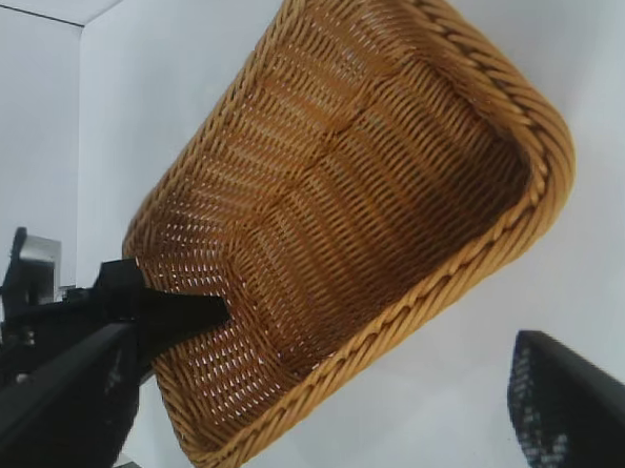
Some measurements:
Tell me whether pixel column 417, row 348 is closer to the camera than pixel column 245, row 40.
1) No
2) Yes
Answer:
2
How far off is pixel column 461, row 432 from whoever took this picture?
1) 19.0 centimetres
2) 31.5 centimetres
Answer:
2
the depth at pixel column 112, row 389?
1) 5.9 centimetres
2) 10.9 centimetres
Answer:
2
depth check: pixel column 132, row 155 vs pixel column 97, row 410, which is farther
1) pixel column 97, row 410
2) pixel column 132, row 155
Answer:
2
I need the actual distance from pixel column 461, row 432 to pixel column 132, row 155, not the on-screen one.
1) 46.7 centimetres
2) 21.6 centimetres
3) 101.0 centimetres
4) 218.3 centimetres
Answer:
1
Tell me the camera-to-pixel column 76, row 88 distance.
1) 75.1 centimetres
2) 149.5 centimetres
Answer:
1
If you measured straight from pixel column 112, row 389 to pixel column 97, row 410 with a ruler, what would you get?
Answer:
0.6 centimetres
